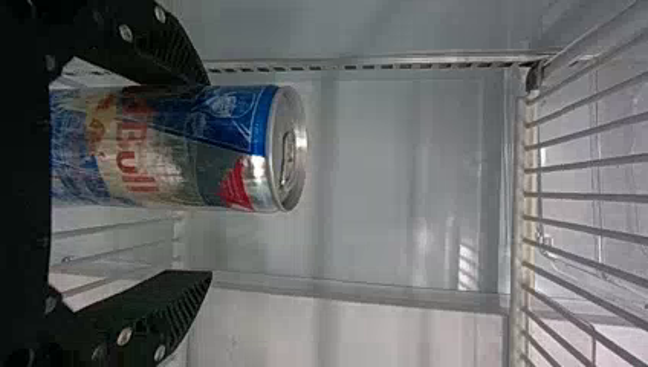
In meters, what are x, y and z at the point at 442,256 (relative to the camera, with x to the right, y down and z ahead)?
(0.094, 0.062, 0.275)

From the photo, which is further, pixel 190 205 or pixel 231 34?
pixel 231 34

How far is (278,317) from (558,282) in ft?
0.67

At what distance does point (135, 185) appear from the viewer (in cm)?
12.7

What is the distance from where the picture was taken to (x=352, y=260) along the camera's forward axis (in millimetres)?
288

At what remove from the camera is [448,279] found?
0.901 feet

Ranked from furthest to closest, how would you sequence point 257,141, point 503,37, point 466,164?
point 466,164
point 503,37
point 257,141

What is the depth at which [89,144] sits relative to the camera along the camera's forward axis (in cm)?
12.4

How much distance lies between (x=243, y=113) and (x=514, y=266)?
228mm

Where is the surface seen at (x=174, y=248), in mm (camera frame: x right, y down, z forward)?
(-136, 59, 291)

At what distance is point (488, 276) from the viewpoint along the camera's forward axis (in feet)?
0.88

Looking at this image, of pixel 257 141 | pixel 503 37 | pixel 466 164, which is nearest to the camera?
pixel 257 141

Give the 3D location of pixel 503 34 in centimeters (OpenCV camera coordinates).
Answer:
(10.6, -9.0, 20.1)

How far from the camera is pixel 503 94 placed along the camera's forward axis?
261mm

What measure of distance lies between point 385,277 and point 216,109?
8.48 inches

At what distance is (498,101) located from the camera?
0.26 meters

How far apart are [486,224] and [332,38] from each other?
18.7cm

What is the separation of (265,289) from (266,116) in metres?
0.21

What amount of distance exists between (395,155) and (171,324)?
0.20 meters

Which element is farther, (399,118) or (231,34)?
(399,118)

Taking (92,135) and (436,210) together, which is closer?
(92,135)

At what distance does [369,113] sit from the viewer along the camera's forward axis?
281 mm

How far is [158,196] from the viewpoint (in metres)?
0.13
